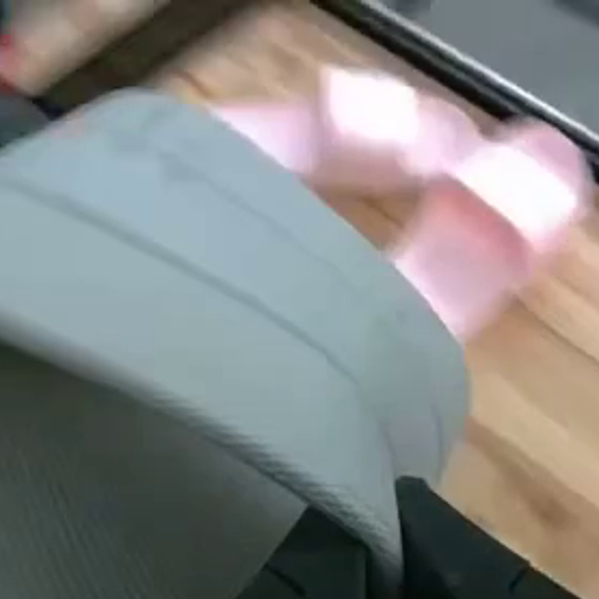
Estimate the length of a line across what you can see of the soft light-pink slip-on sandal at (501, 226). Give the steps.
Actual span ≈ 9.5 cm
Edges: (448, 173), (540, 265)
Span in the image = √((540 - 448)² + (265 - 173)²) = 130 px
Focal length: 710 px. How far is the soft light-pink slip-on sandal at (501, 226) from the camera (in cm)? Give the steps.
Distance from the camera = focal length × actual span / span in the image = 710 × 9.5 / 130 = 51.9 cm
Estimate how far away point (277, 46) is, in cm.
69.6
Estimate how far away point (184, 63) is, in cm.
70.1
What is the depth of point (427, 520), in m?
0.089
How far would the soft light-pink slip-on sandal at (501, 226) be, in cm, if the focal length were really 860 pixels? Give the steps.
Distance from the camera = focal length × actual span / span in the image = 860 × 9.5 / 130 = 62.8 cm
